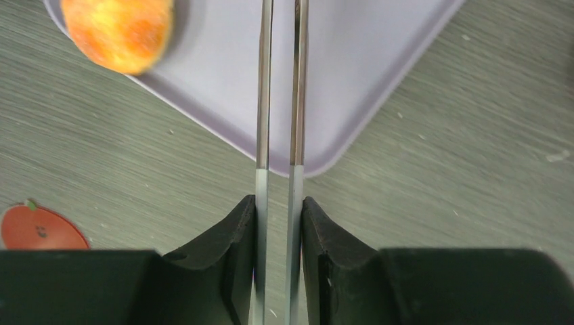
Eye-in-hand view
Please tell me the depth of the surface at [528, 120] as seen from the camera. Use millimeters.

186

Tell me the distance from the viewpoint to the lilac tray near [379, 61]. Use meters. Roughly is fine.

0.18

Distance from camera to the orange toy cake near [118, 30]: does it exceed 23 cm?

No.

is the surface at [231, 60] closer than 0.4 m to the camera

Yes.

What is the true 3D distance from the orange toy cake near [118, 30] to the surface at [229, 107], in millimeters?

77

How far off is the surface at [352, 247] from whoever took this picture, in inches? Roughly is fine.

3

